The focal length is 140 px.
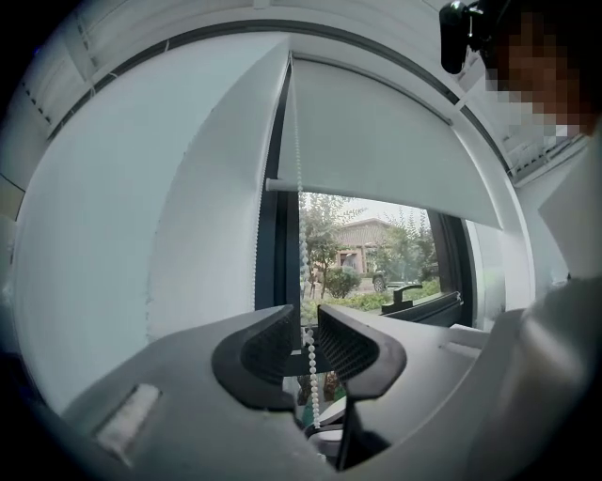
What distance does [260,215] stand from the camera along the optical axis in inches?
10.67

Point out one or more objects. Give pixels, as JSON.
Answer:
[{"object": "white bead chain", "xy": [313, 374]}]

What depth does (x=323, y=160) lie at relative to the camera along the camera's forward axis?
27.2cm

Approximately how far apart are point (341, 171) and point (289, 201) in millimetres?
138

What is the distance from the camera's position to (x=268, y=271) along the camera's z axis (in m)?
0.253

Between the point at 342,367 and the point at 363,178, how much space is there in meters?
0.316

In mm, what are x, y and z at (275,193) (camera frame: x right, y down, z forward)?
(-58, -98, 296)

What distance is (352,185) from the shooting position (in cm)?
26.9

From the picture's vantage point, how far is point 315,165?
0.876 feet

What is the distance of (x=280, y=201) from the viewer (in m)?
0.326

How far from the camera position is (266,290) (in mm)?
242

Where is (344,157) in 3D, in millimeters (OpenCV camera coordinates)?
(94, -179, 281)

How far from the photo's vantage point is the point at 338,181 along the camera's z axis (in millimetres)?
266
